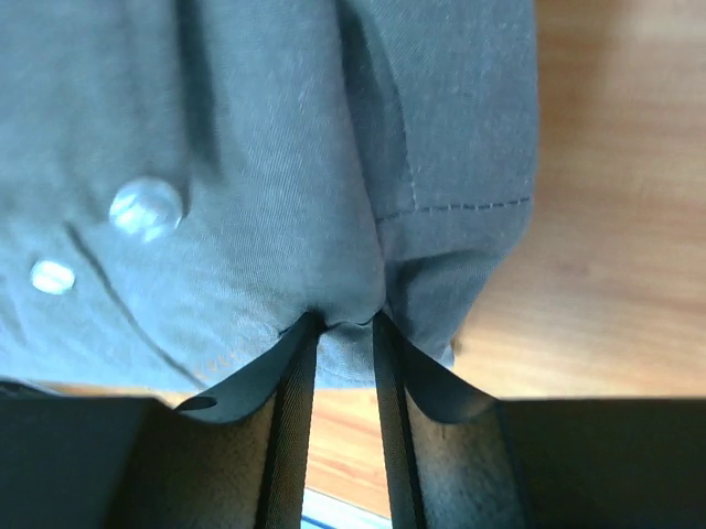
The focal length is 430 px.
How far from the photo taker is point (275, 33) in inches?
3.98

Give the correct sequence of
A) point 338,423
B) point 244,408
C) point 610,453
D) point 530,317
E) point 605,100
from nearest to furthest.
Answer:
point 610,453 → point 244,408 → point 605,100 → point 530,317 → point 338,423

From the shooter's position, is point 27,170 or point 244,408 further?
point 27,170

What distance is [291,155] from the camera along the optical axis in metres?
0.115

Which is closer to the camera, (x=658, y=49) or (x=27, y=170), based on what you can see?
(x=658, y=49)

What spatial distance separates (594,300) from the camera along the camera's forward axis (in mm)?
127

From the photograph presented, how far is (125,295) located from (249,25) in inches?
4.76

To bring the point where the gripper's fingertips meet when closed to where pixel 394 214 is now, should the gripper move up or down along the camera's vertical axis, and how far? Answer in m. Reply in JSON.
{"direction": "up", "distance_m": 0.034}

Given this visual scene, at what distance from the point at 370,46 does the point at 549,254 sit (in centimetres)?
7.5

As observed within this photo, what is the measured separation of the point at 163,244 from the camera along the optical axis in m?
0.149

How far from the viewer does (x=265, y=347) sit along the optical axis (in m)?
0.158

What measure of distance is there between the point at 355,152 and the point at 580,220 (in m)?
0.062

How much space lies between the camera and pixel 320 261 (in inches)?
5.07

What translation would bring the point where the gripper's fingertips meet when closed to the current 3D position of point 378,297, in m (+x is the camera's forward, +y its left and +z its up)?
(-0.017, -0.011, 0.010)

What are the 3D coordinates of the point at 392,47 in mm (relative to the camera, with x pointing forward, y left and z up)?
(100, -10, 51)

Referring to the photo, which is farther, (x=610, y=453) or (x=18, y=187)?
(x=18, y=187)

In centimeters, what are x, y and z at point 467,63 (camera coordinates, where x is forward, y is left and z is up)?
(9.6, -2.7, 4.5)

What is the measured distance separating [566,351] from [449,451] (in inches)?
4.49

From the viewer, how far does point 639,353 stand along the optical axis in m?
0.133

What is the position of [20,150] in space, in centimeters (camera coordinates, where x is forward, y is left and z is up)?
(15.0, 11.7, 4.0)

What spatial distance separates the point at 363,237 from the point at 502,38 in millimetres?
60

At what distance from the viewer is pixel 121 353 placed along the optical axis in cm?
19.5

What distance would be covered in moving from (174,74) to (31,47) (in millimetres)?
49

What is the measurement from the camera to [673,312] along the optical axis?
11.9cm

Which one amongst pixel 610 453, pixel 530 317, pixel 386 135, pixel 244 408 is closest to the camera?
pixel 610 453

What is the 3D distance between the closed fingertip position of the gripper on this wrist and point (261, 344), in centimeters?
3.3

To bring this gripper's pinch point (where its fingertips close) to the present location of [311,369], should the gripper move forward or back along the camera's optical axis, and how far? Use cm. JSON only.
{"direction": "back", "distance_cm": 2.8}
